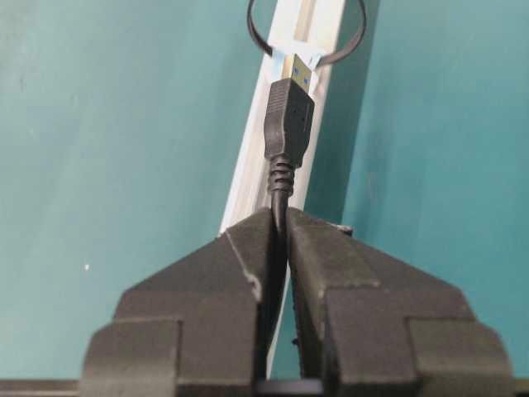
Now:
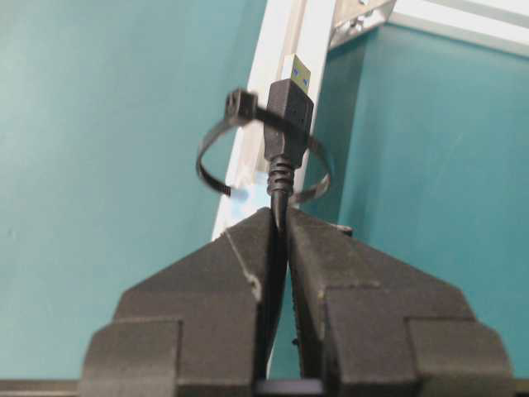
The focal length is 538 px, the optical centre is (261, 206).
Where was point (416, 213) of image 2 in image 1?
[431, 99]
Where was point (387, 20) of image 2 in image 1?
out of view
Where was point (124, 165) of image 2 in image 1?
[172, 47]
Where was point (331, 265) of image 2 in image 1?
on the gripper
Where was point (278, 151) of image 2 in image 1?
moved
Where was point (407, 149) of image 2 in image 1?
[424, 44]
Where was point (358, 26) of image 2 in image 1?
out of view
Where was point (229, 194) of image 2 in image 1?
[270, 55]
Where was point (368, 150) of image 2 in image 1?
[389, 43]
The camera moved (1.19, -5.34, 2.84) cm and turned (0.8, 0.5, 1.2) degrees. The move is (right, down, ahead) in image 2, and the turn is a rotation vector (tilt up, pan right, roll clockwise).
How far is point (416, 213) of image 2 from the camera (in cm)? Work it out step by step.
Same point in image 1: (431, 99)
Lens distortion: small
With the camera's turn undone = (431, 99) rotated by (-0.8, -0.5, -1.2) degrees = (423, 104)
Shift in y = 104 − 213 = -109 px
Pixels from centre = 104 − 206 = -102 px
Depth = (focal length × move down − pixels from centre × move ahead) / shift = (538 × (-5.34) − (-102) × 2.84) / (-109) = (-2872.92 − (-289.68)) / (-109) = -2583.24 / (-109) = 23.7 cm
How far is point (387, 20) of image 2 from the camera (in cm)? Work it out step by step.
Same point in image 1: out of view, so can't triangulate
Depth ≈ 25.6 cm
